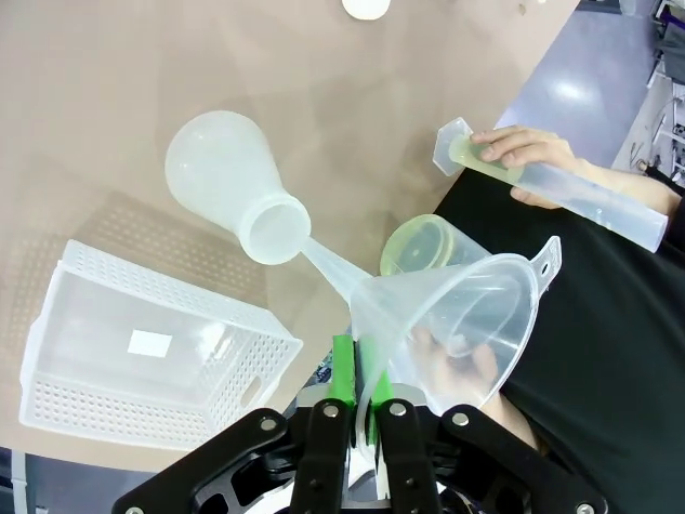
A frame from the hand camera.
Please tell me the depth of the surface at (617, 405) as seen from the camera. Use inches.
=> I'd estimate 14.0 inches.
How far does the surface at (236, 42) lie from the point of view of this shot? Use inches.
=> I'd estimate 12.5 inches.
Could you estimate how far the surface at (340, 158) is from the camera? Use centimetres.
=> Looks like 43.9 centimetres.
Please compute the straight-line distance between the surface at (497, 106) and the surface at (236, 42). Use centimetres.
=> About 38.9 centimetres, straight-line.
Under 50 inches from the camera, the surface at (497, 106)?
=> Yes
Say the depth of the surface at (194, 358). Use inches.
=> Looks like 18.4 inches.
